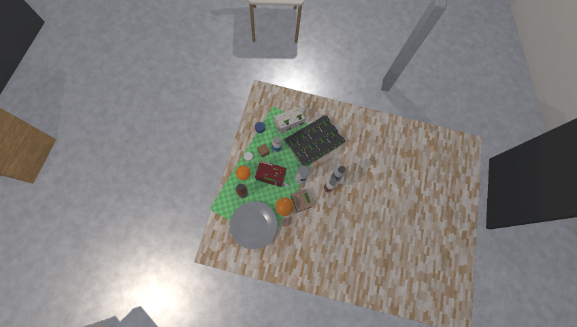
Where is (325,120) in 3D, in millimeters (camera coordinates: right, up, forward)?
(182, 208, 1508)

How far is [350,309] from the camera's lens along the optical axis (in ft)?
7.052

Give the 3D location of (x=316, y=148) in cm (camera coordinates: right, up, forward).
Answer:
(13.4, 7.3, 146.3)

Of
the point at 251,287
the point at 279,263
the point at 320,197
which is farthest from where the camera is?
the point at 251,287

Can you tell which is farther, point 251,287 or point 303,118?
point 251,287

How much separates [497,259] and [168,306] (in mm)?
2407

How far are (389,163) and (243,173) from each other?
2.292 feet

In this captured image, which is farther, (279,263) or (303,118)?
(303,118)

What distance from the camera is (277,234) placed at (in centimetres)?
135.4

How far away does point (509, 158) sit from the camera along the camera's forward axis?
7.556ft

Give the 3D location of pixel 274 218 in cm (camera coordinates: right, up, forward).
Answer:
(-6.1, -24.1, 135.6)

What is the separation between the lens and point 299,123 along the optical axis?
58.04 inches

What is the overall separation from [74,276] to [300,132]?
74.52 inches

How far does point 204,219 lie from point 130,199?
574 mm

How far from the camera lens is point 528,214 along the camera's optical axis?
1.996 metres

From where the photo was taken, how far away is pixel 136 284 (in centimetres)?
212.1

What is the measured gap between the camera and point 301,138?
1.473 metres

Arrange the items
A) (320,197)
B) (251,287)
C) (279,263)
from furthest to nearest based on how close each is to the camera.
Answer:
(251,287) > (320,197) > (279,263)

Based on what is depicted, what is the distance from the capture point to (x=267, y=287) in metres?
2.163

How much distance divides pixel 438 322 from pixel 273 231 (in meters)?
0.785

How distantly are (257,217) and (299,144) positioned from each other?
0.391 meters

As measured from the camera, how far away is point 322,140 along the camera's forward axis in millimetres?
1476
